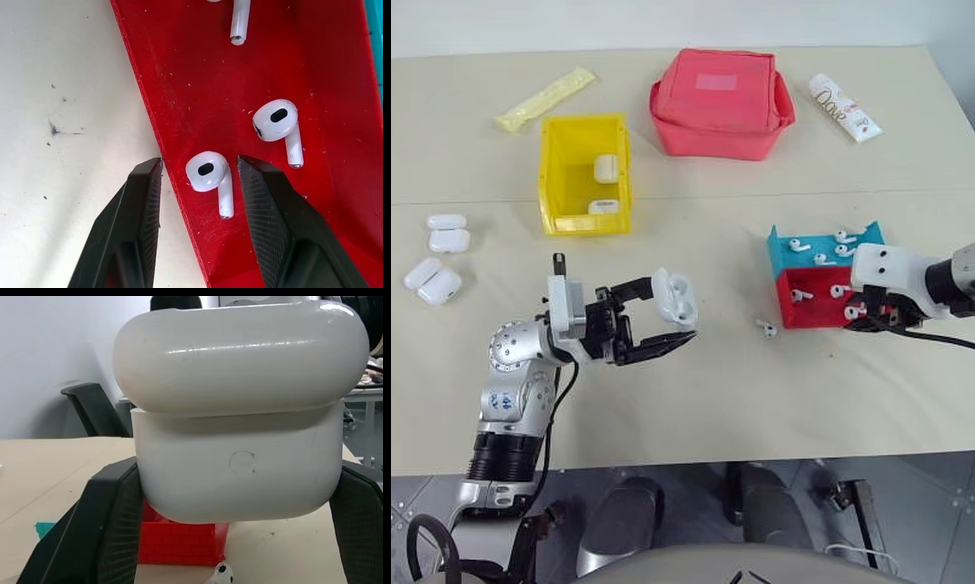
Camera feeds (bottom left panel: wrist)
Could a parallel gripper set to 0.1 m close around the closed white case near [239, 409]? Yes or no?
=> Yes
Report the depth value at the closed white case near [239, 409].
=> The camera is 7.4 cm from the closed white case near [239, 409].
